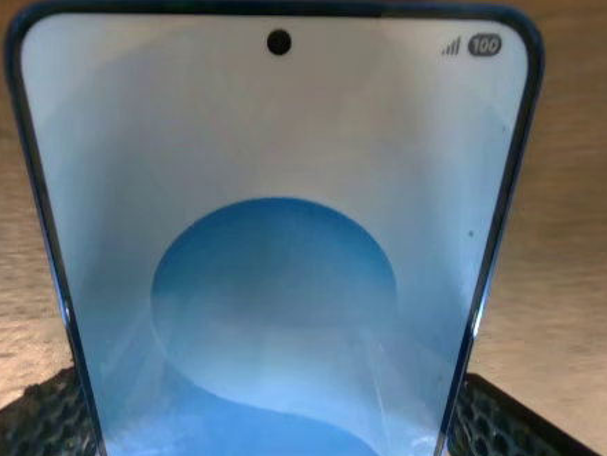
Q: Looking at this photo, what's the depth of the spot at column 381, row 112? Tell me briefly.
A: 3 in, roughly.
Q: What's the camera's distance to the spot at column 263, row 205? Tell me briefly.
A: The spot at column 263, row 205 sits about 3 in away.
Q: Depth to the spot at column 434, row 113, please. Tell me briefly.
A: Somewhere near 3 in.
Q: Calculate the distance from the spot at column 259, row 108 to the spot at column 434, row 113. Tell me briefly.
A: ~1 in
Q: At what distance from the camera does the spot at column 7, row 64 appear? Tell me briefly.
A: Roughly 3 in from the viewpoint.
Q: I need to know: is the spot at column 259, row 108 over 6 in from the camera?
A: no
